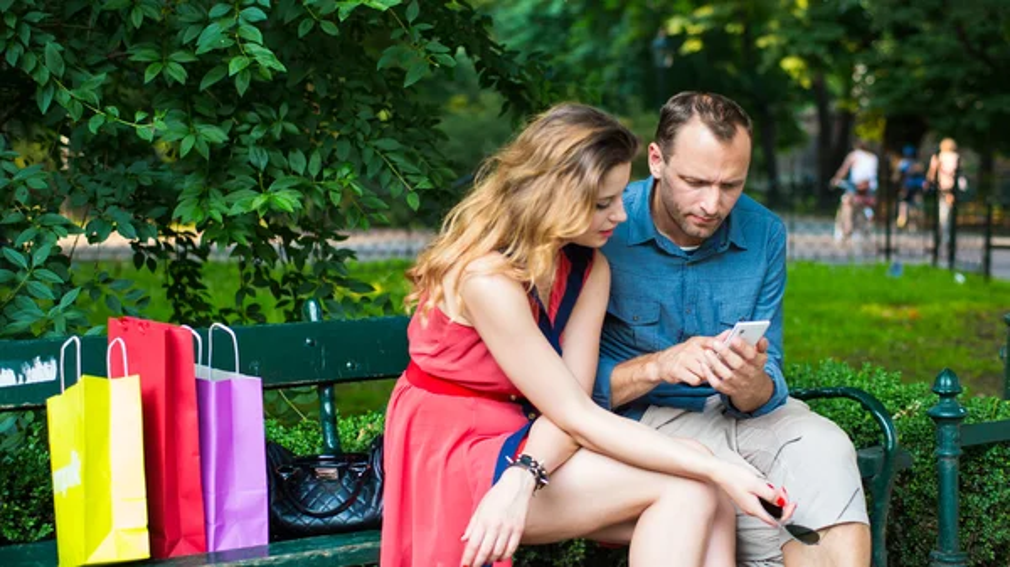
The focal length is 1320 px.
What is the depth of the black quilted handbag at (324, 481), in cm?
344.9
